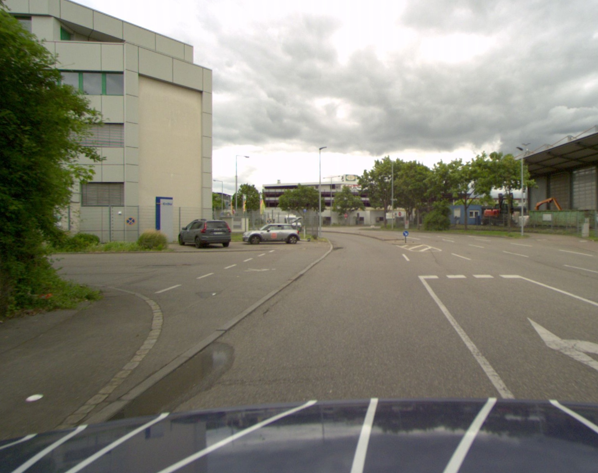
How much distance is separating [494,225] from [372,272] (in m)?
35.6

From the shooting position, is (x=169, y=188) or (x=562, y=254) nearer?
(x=562, y=254)

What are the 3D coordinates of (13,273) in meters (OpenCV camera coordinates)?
(-4.31, 0.56, 6.68)

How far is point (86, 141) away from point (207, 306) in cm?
366

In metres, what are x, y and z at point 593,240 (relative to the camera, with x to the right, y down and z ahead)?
(19.05, 0.31, 19.05)

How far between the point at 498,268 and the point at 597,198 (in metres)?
40.7

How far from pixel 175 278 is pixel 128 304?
3.58 m

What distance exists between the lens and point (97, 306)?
791cm

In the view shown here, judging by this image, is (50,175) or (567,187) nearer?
(50,175)

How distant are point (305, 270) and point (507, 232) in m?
25.8

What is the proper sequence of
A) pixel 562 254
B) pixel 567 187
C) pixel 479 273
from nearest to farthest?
1. pixel 479 273
2. pixel 562 254
3. pixel 567 187

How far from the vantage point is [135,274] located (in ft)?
42.0

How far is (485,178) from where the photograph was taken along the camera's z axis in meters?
31.2

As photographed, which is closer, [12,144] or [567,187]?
[12,144]

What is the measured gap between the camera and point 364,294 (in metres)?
8.04

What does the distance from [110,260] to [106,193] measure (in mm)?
11516

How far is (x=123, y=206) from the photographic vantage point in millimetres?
26920

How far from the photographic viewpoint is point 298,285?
991 centimetres

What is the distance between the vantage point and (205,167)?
29.3 metres

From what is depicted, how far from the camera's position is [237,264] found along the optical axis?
14.6 metres

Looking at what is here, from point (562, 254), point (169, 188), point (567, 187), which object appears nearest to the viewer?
point (562, 254)

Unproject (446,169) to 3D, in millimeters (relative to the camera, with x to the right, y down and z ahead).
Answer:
(17462, -7777, 37791)

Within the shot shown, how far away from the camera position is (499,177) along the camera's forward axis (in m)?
29.9
